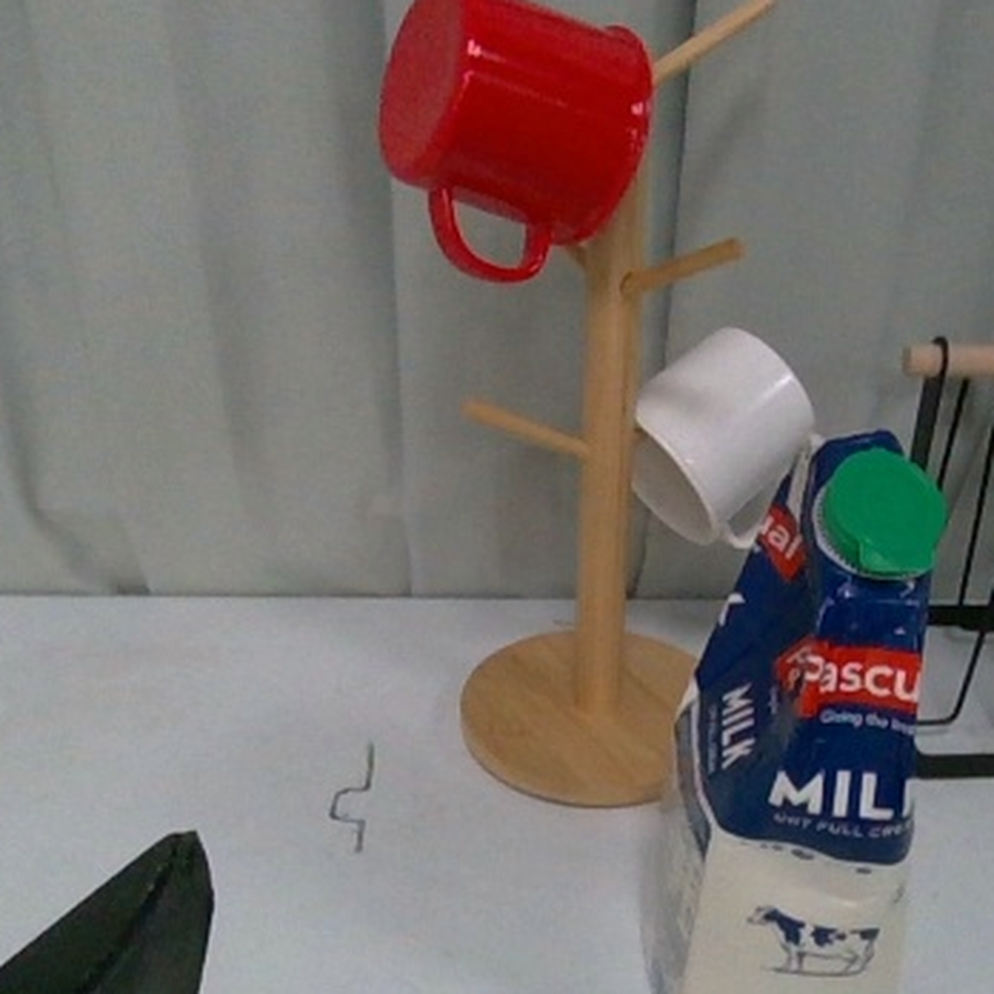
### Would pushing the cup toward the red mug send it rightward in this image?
No.

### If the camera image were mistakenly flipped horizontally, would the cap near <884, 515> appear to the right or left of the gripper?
Left.

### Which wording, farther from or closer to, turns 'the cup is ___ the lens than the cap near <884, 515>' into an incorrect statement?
Closer to.

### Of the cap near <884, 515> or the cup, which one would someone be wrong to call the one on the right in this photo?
The cup.

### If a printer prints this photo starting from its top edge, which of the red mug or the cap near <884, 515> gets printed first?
The red mug.

